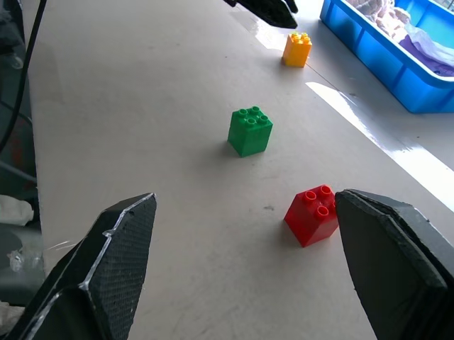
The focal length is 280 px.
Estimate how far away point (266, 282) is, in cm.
19.7
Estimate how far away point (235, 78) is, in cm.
38.1
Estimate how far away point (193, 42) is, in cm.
42.9
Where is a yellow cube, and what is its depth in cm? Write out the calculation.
Position in the image: (299, 45)
Edge pixels: (293, 66), (301, 34)
Apparent span = √((301 − 293)² + (66 − 34)²) = 33 px
Real span ≈ 4.6 cm
Depth = focal length × real span ÷ apparent span = 280 × 4.6 ÷ 33 = 39.0 cm
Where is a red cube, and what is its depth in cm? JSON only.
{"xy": [311, 217], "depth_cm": 20.8}
